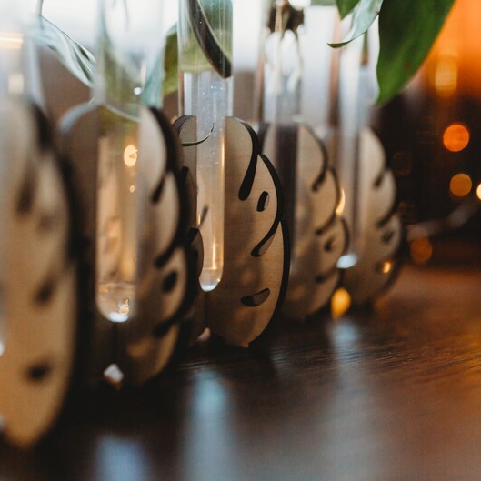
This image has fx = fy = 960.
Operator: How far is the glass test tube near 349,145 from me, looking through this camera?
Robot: 48.4 cm
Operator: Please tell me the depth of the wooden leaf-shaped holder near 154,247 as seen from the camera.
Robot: 31.8 cm
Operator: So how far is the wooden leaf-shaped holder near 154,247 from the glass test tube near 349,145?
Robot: 19.0 cm
